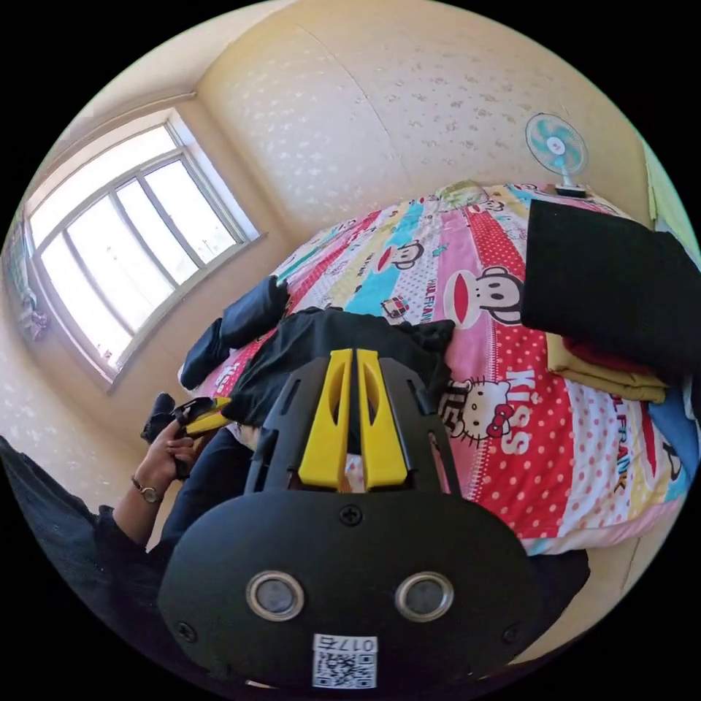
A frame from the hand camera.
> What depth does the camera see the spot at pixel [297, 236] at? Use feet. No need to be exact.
8
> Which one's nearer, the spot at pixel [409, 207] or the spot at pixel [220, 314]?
spot at pixel [409, 207]
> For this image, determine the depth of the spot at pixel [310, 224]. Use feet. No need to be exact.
7
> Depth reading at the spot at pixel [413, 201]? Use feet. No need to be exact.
5
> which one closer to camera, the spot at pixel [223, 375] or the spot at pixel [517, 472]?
spot at pixel [517, 472]
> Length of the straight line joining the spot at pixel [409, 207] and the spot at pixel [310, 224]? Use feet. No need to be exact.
4
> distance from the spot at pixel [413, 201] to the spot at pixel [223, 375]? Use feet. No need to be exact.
7
